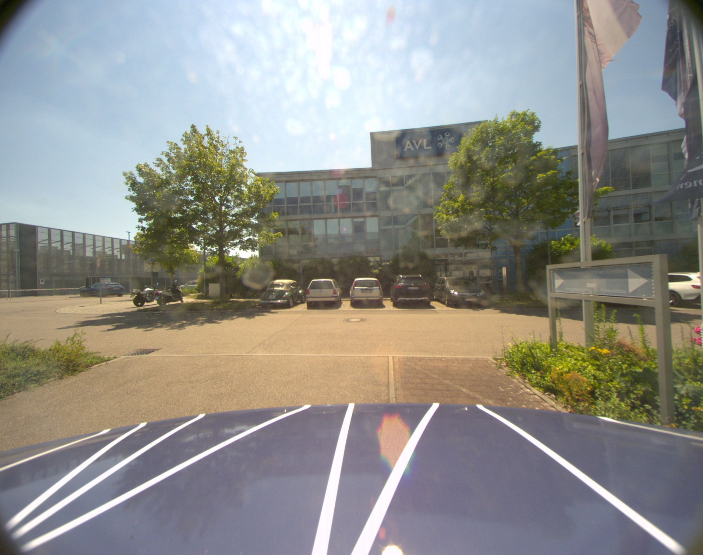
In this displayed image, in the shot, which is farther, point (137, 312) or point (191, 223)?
point (191, 223)

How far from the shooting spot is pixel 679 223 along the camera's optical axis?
1833cm

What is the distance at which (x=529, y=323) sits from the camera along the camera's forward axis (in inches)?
347

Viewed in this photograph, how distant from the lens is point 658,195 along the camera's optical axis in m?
19.2

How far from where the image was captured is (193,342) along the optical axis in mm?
6865

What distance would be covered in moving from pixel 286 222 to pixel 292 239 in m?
1.67

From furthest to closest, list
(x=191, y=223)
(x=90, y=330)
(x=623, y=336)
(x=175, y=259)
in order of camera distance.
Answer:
(x=175, y=259), (x=191, y=223), (x=90, y=330), (x=623, y=336)

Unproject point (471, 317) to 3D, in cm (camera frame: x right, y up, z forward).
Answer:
(492, -162, 1014)

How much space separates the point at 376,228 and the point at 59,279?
4331 centimetres

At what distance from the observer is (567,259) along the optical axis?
1648cm

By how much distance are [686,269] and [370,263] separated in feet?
65.7

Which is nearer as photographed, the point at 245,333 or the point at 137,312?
the point at 245,333

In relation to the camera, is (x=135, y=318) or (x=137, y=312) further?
(x=137, y=312)

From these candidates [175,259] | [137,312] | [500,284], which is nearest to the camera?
[137,312]

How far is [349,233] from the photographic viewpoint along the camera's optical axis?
22.7 metres

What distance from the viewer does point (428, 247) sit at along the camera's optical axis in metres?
26.7

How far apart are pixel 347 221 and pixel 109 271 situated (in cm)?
4197

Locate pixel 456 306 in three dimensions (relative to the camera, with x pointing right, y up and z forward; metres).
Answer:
(5.54, -1.54, 13.14)

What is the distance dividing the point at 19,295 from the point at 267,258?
33.6 metres

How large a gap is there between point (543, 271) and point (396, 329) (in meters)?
15.2

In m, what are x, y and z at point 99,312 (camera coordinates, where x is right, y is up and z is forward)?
(-12.91, -1.81, 12.79)

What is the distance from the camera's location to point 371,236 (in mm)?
22629

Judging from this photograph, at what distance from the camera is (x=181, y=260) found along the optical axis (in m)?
21.5
